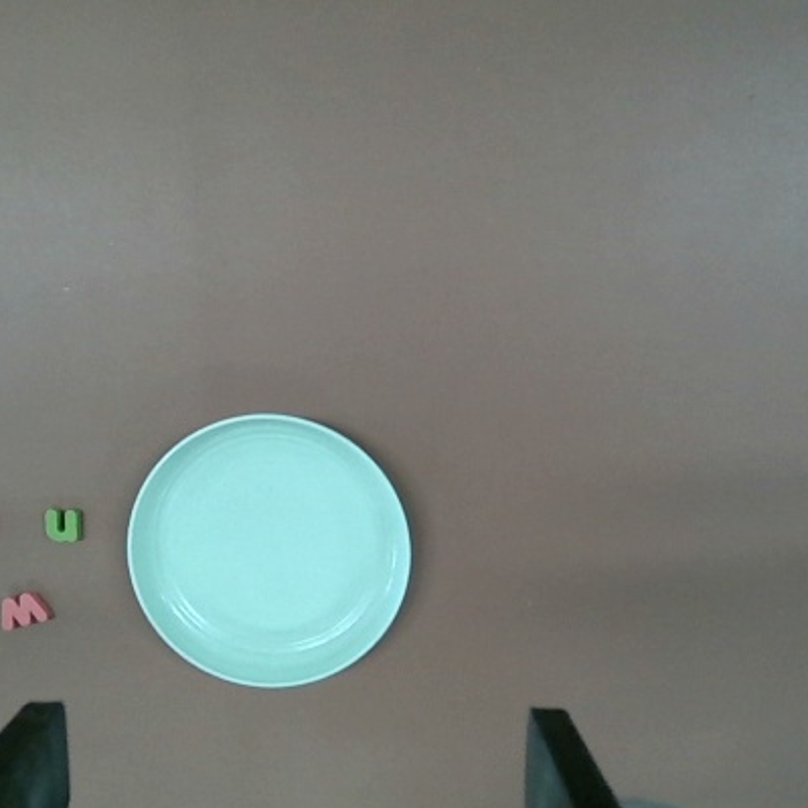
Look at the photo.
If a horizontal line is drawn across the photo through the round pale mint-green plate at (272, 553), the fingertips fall below it.
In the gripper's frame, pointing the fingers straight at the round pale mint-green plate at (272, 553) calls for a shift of 5 cm to the left and 7 cm down.
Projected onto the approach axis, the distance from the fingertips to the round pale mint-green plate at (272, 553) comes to 40 cm.
